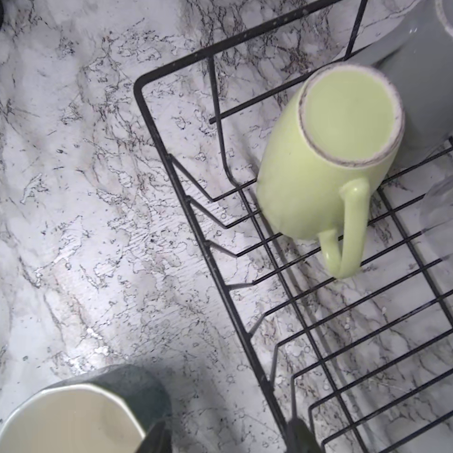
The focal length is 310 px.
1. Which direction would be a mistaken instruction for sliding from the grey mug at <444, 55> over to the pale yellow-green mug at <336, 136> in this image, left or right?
right
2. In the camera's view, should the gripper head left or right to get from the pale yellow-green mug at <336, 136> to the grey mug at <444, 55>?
right
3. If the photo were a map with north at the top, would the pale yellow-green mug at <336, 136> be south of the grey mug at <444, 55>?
yes
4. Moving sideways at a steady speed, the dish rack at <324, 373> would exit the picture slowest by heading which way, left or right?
left
